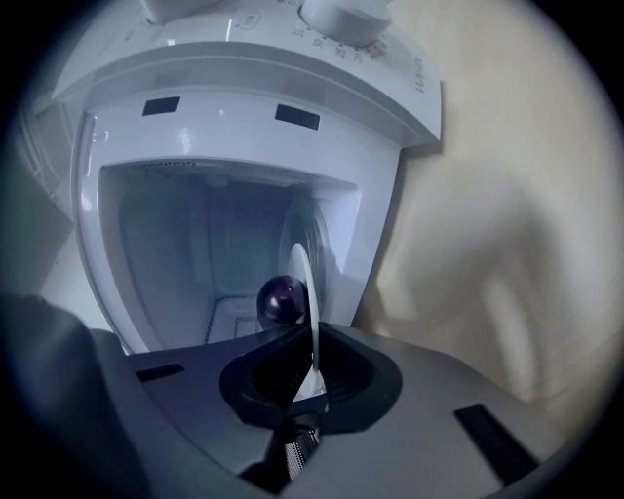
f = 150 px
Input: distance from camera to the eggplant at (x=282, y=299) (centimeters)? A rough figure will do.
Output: It's 11 centimeters away.
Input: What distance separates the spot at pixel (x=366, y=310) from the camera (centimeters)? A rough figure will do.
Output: The depth is 16 centimeters.
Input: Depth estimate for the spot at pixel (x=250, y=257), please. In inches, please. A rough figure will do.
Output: Roughly 13 inches from the viewpoint.
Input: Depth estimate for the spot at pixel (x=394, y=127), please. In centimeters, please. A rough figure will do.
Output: Estimated at 7 centimeters.
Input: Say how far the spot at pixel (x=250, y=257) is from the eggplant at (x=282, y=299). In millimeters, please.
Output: It's about 252 millimeters.
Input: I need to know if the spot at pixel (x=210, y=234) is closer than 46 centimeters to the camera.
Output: yes
